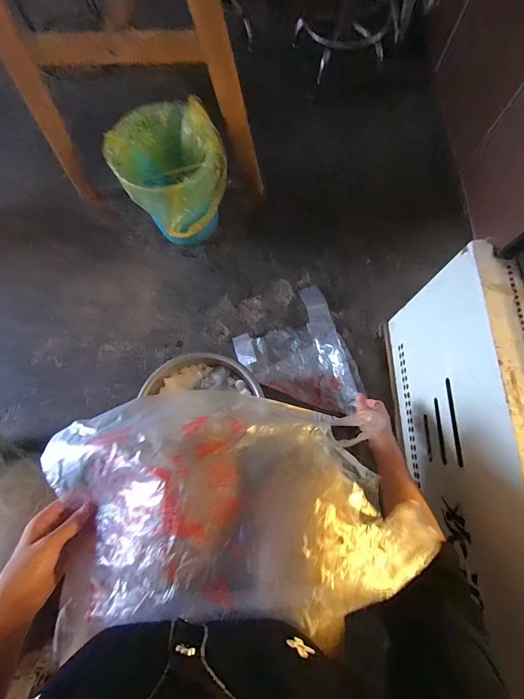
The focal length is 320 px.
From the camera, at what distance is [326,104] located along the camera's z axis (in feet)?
3.563

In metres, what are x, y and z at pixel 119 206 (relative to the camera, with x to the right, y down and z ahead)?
(-0.499, -0.501, 1.124)

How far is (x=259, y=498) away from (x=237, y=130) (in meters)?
0.829

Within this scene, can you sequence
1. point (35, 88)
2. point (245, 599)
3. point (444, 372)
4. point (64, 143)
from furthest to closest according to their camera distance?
1. point (64, 143)
2. point (35, 88)
3. point (444, 372)
4. point (245, 599)

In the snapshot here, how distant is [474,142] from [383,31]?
1.751ft

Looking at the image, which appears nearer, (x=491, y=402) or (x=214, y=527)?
(x=214, y=527)

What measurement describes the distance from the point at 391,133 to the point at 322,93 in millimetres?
270

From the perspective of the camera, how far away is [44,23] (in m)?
1.040

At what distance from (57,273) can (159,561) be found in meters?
1.149

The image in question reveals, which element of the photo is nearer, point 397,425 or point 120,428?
point 120,428

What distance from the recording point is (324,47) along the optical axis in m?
0.995

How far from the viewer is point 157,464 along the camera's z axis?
14.25 inches

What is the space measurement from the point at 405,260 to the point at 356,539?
82.9 centimetres

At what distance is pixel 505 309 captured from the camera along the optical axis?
1.539 ft

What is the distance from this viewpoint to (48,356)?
0.933 m

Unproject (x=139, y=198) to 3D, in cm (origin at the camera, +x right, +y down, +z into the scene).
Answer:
(-29.0, -35.5, 75.6)

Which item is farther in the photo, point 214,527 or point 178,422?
point 178,422

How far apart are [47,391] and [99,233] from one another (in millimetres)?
603

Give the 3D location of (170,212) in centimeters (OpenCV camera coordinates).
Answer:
(-22.2, -33.3, 77.8)

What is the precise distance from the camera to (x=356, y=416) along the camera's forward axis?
497 mm

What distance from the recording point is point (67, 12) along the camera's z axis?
1054 mm

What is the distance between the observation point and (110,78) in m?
0.954

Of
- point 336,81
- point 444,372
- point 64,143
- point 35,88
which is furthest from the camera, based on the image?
point 336,81
